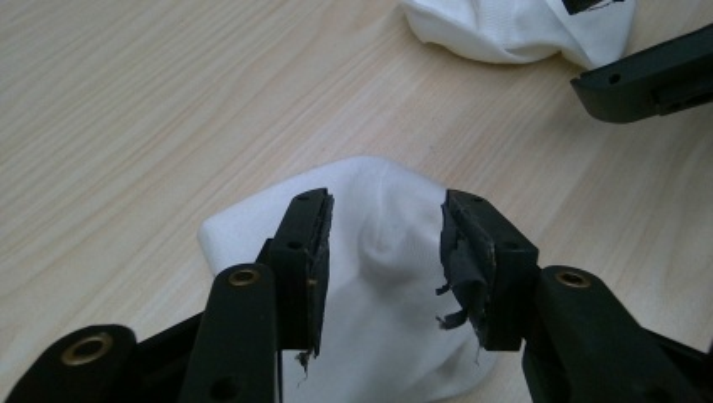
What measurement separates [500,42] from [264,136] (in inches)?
4.62

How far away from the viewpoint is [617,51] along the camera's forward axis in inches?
6.61

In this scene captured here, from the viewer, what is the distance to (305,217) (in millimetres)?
82

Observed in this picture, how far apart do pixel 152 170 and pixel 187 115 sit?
34 millimetres

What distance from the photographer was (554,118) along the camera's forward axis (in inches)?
6.46

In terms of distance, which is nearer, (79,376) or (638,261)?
(79,376)

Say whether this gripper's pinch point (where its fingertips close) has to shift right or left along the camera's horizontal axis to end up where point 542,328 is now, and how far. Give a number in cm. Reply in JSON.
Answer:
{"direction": "right", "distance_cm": 2.5}

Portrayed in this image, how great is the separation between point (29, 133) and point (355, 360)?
205 millimetres

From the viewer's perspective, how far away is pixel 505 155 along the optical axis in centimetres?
15.8

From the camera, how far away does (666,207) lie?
0.460ft

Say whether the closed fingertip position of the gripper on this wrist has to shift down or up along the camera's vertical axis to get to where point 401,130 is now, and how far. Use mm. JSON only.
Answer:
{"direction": "up", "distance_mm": 41}

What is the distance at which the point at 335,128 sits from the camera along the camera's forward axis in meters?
0.173

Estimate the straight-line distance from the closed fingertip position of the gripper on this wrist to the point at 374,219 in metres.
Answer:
0.011

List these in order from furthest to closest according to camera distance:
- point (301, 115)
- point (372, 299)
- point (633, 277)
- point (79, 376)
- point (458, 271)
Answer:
point (301, 115), point (633, 277), point (372, 299), point (458, 271), point (79, 376)

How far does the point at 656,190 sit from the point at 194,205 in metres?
0.190

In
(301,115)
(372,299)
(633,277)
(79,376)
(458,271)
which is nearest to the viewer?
(79,376)

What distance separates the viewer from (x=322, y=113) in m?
0.178

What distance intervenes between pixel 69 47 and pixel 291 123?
0.515 ft

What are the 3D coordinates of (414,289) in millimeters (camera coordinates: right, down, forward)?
(16, 24, 100)

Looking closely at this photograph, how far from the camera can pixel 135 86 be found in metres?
0.198

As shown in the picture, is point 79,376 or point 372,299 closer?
point 79,376

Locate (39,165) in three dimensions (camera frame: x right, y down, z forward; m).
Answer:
(-0.154, -0.018, 0.175)

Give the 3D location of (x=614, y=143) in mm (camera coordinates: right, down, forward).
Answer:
(111, -25, 156)

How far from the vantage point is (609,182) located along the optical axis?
0.483ft

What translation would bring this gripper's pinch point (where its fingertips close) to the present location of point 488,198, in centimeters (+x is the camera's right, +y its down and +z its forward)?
(4.4, -0.9, 3.5)

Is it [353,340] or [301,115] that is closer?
[353,340]
